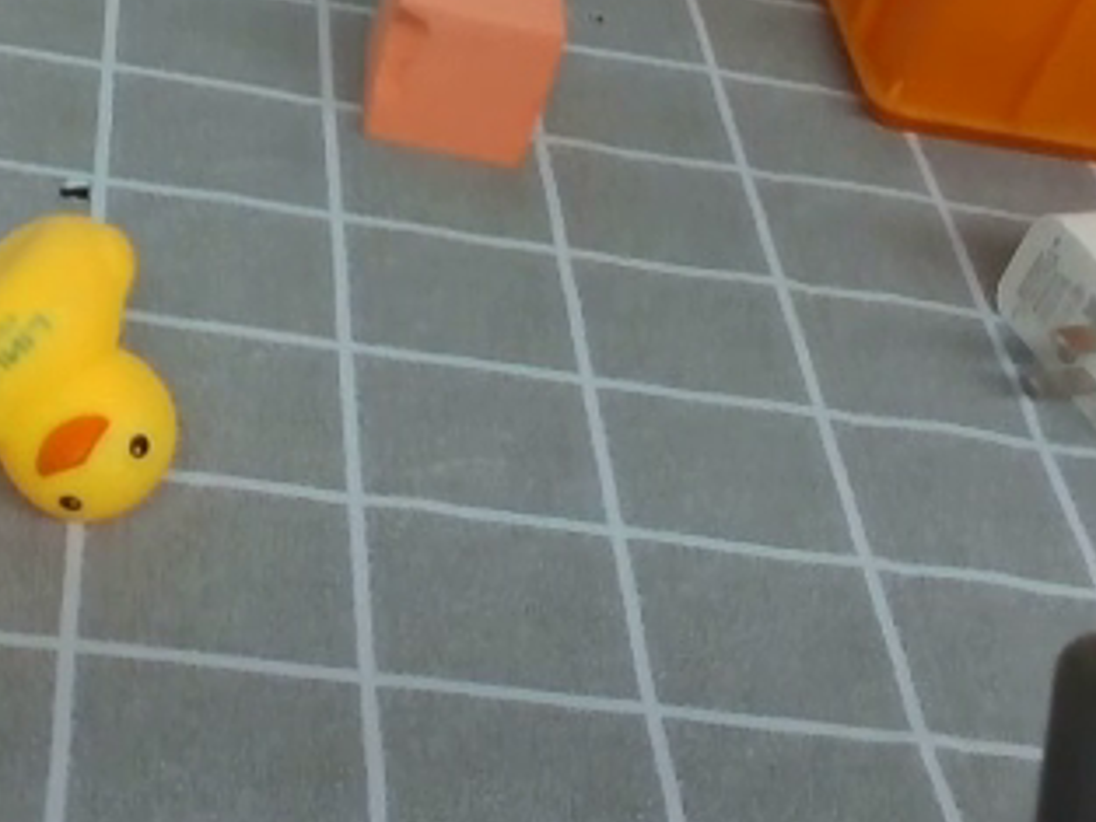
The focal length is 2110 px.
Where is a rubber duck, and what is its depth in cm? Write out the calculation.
Position in the image: (15, 365)
Edges: (0, 463), (128, 239)
Apparent size = √((128 - 0)² + (463 - 239)²) = 258 px
True size ≈ 4.3 cm
Distance = focal length × true size / apparent size = 2110 × 4.3 / 258 = 35.2 cm
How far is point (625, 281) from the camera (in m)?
0.45
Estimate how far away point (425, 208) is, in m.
0.45
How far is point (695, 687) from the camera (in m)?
0.36
